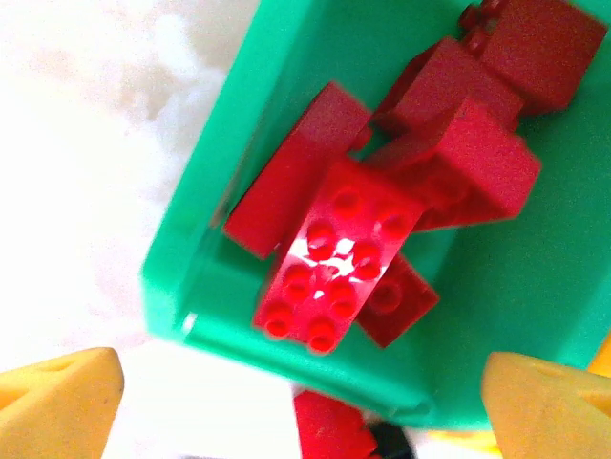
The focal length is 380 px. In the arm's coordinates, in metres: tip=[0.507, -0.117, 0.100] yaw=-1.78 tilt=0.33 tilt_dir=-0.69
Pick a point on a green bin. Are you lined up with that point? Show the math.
Green bin: at (181, 287)
Going straight down, the gripper lands at: (287, 320)
Gap right in the image ≈ -0.029 m
Gap up in the image ≈ 0.019 m
Image right, in the arm's axes = (cos(yaw), sin(yaw)) = (cos(-1.78), sin(-1.78)) = (-0.208, -0.978)
Image up, in the arm's axes = (-sin(yaw), cos(yaw)) = (0.978, -0.208)
Move = gap right × image right + gap up × image up = -0.029 × (-0.208, -0.978) + 0.019 × (0.978, -0.208) = (0.025, 0.024) m
Goal = tip + move = (0.507, -0.117) + (0.025, 0.024) = (0.532, -0.093) m
Length of the move = √(0.025² + 0.024²) = 0.035 m
Lined up (within 0.02 m)? 0.035 ≥ 0.02, so no
